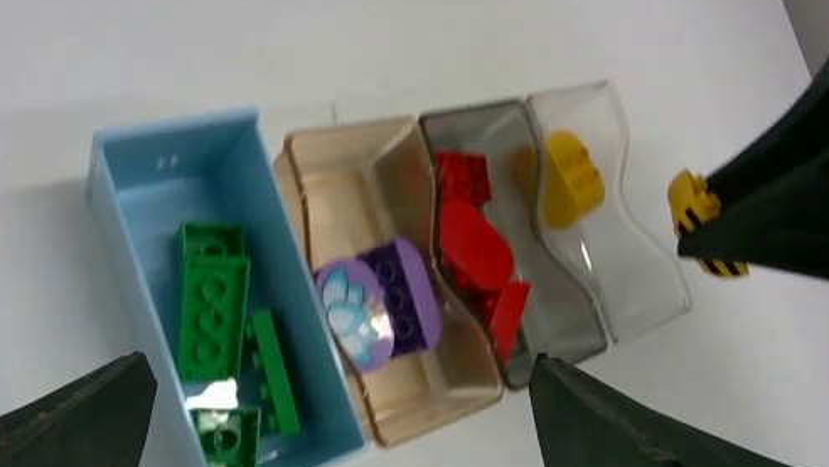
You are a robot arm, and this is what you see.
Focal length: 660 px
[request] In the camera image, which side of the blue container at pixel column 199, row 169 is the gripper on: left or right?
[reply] Right.
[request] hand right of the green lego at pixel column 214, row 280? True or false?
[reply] True.
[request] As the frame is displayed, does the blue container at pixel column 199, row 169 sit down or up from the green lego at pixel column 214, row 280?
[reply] Up.
